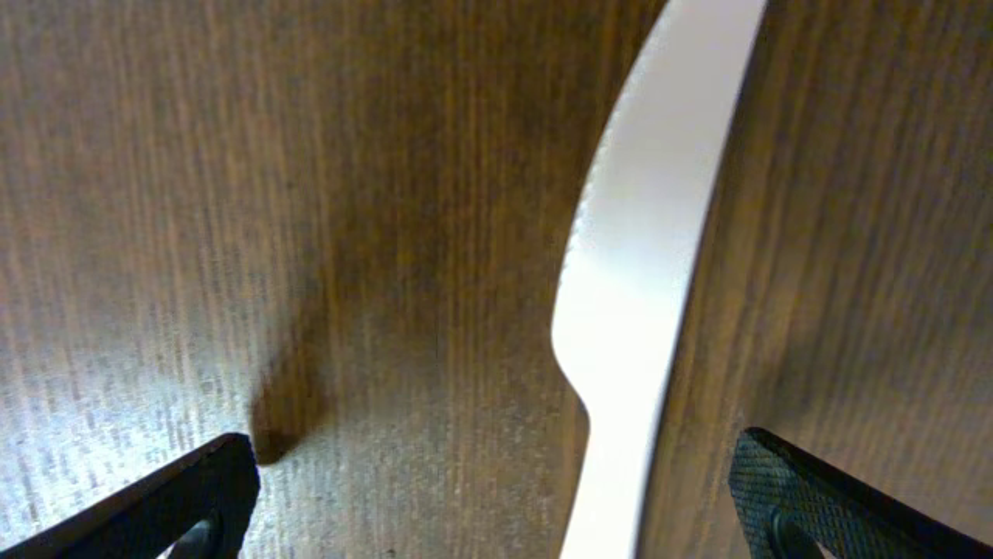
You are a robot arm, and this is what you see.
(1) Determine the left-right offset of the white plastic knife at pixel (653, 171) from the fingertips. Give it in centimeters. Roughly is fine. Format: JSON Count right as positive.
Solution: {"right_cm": 3}
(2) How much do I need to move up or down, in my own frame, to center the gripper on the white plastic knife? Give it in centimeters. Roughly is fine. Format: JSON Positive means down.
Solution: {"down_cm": -5}
